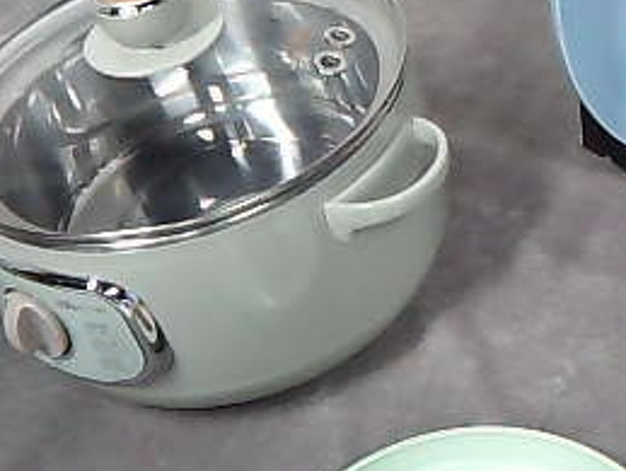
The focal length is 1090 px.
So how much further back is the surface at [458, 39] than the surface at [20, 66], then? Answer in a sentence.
Depth difference is 18.0 cm.
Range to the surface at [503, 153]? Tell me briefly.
68.8 cm or so.
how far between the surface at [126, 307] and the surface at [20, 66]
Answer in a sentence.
They're about 17.4 cm apart.
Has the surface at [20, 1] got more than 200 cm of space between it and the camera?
no
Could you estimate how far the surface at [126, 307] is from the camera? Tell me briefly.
50.9 cm, roughly.
